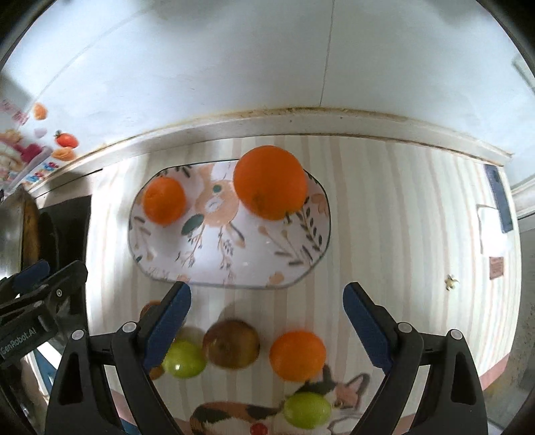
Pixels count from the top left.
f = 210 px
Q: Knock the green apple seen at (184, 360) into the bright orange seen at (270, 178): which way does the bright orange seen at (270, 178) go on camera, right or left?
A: right
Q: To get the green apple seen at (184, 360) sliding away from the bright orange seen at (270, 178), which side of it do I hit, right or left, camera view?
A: right
